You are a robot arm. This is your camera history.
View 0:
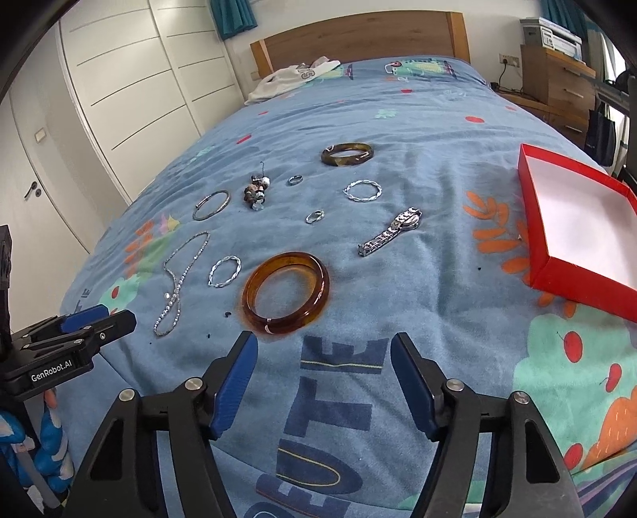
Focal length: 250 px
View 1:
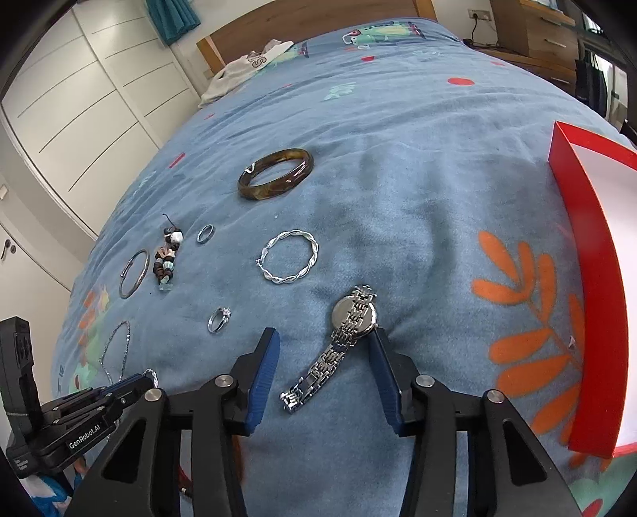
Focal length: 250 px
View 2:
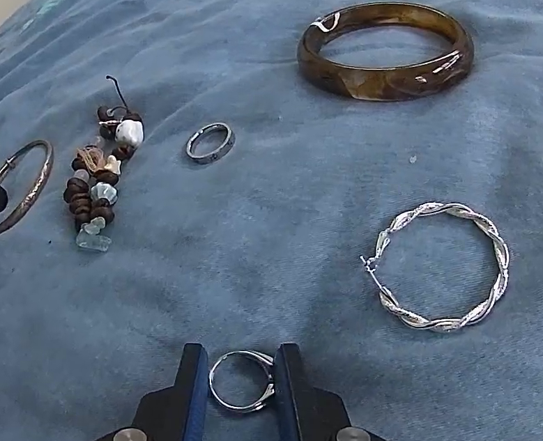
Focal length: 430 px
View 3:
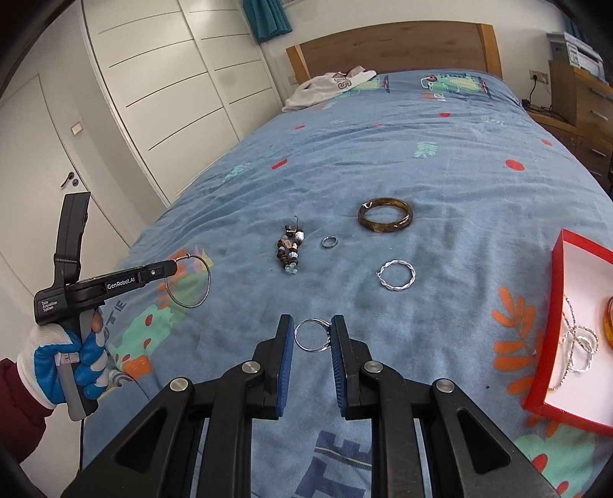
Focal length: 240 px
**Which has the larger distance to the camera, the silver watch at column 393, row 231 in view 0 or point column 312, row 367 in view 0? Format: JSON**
{"estimate": "silver watch at column 393, row 231 in view 0"}

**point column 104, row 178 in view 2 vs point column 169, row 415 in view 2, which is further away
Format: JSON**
{"estimate": "point column 104, row 178 in view 2"}

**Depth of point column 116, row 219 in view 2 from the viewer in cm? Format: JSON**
{"estimate_cm": 17.2}

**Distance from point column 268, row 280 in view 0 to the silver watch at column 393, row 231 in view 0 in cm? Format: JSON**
{"estimate_cm": 11.9}

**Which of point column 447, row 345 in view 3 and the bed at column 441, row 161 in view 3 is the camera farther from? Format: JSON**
{"estimate": "bed at column 441, row 161 in view 3"}

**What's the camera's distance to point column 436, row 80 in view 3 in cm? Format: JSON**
{"estimate_cm": 88.0}

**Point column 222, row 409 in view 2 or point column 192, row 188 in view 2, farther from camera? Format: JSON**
{"estimate": "point column 192, row 188 in view 2"}

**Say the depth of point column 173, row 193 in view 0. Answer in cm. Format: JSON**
{"estimate_cm": 44.6}

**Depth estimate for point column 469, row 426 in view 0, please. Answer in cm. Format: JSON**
{"estimate_cm": 5.0}

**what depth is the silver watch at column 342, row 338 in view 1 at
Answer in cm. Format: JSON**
{"estimate_cm": 11.3}

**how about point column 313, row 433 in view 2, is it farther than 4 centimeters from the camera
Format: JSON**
{"estimate": true}

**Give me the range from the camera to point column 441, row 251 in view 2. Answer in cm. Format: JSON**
{"estimate_cm": 11.3}

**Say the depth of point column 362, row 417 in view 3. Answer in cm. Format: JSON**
{"estimate_cm": 6.3}

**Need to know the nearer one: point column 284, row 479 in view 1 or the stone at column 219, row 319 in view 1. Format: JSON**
{"estimate": "point column 284, row 479 in view 1"}

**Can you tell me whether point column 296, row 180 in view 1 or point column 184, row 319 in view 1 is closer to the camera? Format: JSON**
{"estimate": "point column 184, row 319 in view 1"}

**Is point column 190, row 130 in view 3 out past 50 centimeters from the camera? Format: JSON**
{"estimate": true}

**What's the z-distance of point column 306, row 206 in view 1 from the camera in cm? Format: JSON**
{"estimate_cm": 17.0}

